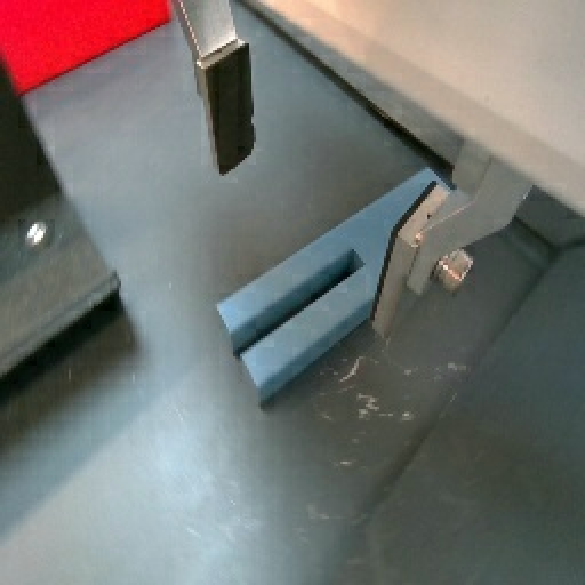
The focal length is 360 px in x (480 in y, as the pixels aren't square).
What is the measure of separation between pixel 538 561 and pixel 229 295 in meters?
0.150

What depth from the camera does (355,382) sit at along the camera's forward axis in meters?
0.173

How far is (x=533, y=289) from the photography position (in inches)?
7.89

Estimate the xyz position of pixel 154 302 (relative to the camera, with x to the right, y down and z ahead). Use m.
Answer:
(-0.071, 0.004, 0.191)

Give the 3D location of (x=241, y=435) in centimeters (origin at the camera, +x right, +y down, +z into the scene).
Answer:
(-2.0, 4.8, 16.0)

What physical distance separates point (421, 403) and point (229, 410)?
0.091 meters

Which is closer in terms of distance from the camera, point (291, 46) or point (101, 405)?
point (101, 405)

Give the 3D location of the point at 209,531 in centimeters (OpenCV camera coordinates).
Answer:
(-3.1, 7.2, 14.3)

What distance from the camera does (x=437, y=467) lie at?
138 millimetres

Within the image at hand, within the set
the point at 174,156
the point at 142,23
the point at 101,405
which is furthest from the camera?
the point at 142,23

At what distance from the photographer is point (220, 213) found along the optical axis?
22.2 centimetres

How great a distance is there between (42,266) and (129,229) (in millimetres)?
47

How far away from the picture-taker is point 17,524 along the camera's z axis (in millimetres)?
142

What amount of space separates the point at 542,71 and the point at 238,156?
13.4 cm

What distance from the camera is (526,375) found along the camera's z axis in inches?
5.86

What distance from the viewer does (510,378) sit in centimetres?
15.2

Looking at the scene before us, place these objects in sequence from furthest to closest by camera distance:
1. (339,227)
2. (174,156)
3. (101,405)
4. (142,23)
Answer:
1. (142,23)
2. (174,156)
3. (339,227)
4. (101,405)

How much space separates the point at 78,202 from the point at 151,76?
0.377 ft

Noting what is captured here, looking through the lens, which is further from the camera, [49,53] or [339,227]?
[49,53]

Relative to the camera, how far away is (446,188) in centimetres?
23.3

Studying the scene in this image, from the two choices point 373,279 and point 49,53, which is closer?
point 373,279

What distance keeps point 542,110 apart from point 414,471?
0.113 m

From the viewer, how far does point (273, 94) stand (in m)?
0.282
